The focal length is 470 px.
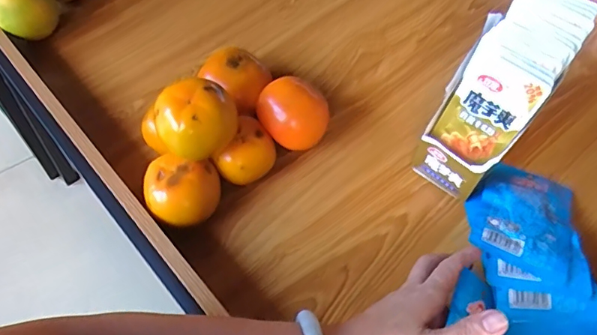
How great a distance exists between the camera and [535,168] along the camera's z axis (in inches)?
21.02

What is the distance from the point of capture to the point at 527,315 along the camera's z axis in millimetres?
420

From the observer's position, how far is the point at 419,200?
0.522 metres

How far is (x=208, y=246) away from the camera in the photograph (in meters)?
0.502

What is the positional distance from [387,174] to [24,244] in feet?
3.934

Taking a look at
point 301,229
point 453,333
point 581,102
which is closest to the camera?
point 453,333

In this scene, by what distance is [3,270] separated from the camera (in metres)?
1.319

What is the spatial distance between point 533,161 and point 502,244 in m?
0.150

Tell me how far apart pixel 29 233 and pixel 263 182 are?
1.075 meters

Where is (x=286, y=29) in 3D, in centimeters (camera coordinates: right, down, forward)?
(-1.7, -19.1, 65.7)

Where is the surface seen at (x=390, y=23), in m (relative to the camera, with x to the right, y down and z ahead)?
(0.127, -0.199, 0.657)

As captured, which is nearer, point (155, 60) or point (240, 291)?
point (240, 291)

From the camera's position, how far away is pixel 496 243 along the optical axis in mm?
437

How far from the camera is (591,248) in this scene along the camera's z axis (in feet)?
1.587

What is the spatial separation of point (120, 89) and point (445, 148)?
414 mm

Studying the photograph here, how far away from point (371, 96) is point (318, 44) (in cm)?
10.6

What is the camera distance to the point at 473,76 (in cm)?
45.0

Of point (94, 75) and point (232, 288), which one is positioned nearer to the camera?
point (232, 288)

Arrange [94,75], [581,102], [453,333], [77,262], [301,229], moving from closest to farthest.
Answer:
[453,333] < [301,229] < [581,102] < [94,75] < [77,262]

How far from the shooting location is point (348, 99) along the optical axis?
1.943ft

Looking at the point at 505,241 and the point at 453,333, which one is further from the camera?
the point at 505,241

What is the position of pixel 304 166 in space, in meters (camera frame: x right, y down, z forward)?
(0.006, -0.002, 0.549)

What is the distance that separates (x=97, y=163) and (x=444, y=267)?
14.99 inches
